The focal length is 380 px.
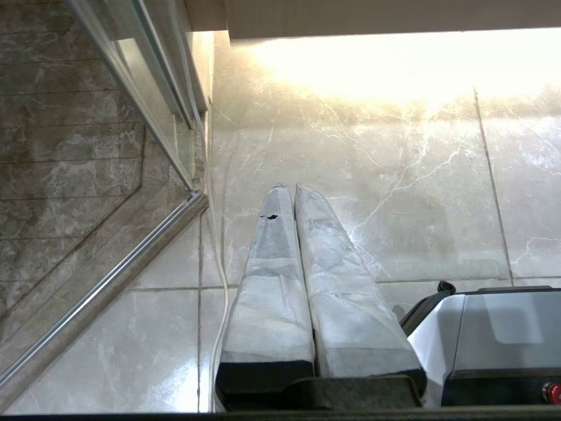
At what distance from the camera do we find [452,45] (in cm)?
87.0

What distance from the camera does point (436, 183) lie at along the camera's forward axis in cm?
78.3

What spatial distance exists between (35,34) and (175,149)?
55.5cm

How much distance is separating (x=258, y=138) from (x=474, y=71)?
497 mm

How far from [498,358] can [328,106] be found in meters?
0.562

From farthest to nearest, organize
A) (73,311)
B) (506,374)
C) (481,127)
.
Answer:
1. (481,127)
2. (73,311)
3. (506,374)

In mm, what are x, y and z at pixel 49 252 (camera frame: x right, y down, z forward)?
(-438, 80, 689)

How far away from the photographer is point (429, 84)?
84.3 cm

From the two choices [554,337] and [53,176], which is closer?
[554,337]

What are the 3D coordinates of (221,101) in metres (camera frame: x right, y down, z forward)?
(-0.131, -0.238, 0.824)

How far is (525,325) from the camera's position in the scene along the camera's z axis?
1.556 feet

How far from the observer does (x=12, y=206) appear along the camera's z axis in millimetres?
711

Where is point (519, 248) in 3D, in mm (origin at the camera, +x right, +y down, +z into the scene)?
(455, 74, 751)

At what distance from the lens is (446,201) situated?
2.537 feet

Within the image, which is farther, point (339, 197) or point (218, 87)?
point (218, 87)

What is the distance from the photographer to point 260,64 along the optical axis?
85.1cm

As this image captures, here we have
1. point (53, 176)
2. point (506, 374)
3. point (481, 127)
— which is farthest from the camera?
point (481, 127)

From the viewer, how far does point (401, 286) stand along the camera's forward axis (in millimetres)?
726

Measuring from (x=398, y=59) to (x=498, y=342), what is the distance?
0.629 metres

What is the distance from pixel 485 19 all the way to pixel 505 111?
266 millimetres

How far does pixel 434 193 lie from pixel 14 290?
0.827m

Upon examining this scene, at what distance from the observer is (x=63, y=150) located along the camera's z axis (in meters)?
0.756

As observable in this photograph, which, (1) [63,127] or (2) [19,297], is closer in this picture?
(2) [19,297]
